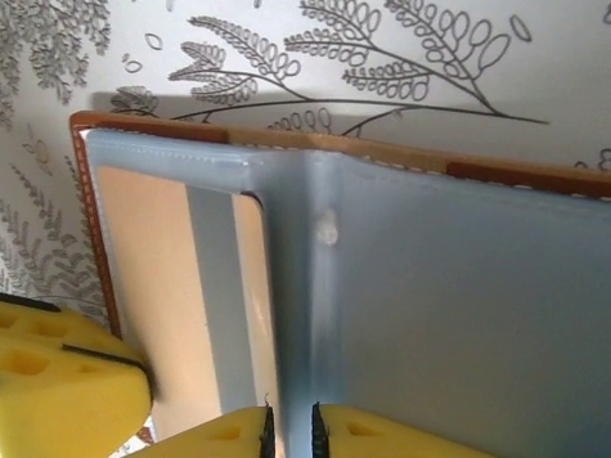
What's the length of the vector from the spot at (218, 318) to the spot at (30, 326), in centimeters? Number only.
6.3

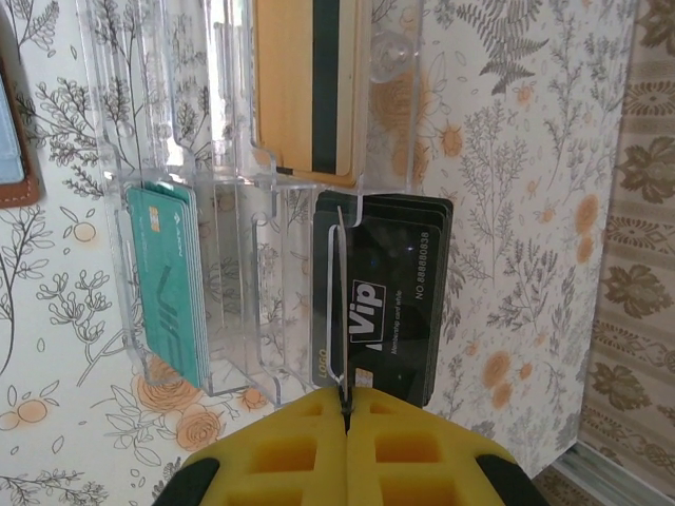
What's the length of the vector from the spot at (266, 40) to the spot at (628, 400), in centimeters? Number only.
60.4

